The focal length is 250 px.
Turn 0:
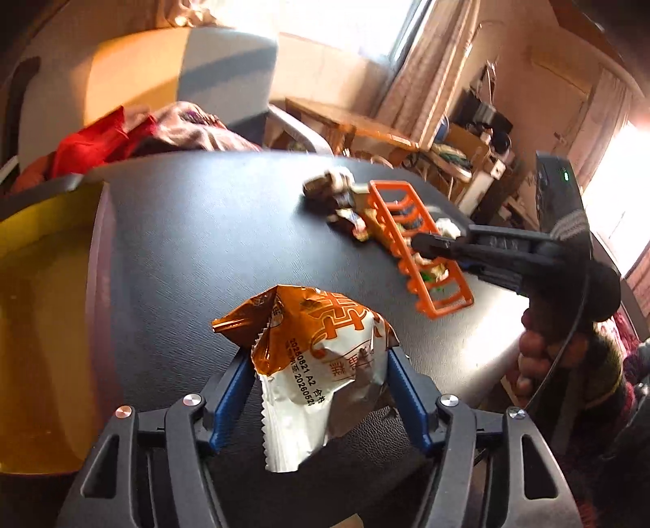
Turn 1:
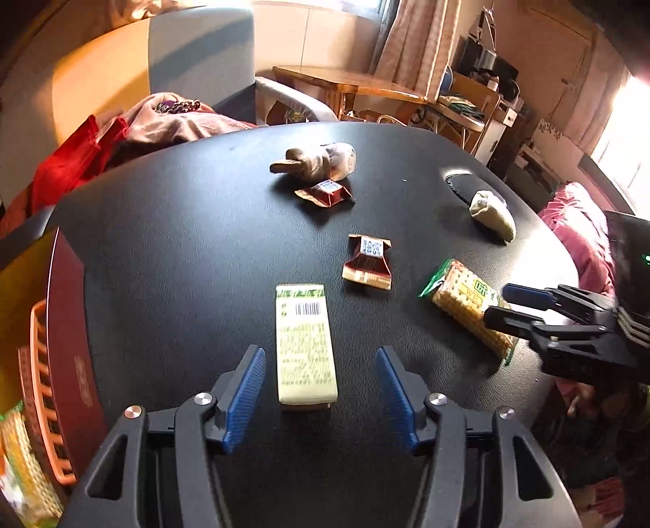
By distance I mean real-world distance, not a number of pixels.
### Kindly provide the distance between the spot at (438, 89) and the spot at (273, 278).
around 159.6 cm

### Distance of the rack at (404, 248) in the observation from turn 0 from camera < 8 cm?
no

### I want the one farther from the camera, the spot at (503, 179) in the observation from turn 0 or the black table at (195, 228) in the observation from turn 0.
the spot at (503, 179) in the observation from turn 0

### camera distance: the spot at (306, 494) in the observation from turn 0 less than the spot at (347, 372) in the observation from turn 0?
no

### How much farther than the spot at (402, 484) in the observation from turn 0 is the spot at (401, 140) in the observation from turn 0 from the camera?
around 83.5 cm

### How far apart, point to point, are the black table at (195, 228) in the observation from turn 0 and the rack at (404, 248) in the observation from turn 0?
around 22.2 cm

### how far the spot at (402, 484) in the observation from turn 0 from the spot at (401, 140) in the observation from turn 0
around 120.4 cm

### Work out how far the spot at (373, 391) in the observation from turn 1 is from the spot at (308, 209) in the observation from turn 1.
around 18.0 cm

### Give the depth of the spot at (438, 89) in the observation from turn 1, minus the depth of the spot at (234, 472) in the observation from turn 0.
90.3 cm

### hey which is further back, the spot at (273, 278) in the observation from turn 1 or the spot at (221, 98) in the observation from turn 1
the spot at (221, 98) in the observation from turn 1

